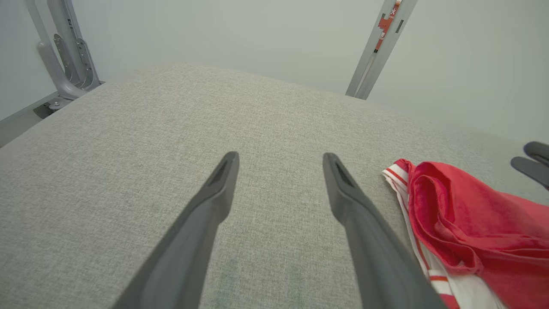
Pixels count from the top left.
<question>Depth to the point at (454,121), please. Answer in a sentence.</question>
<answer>The point at (454,121) appears at a camera distance of 72.9cm.</answer>
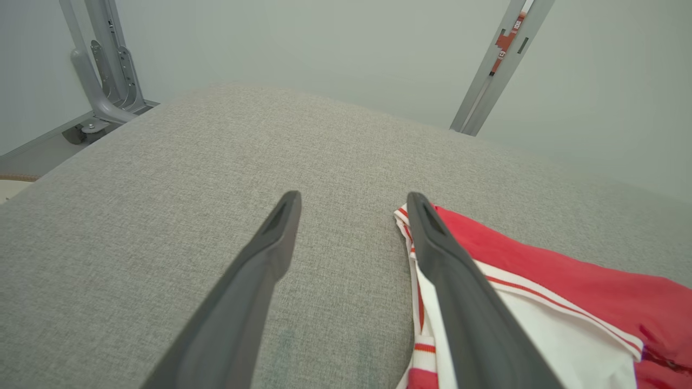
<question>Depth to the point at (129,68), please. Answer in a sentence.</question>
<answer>The point at (129,68) appears at a camera distance of 78.2cm.</answer>
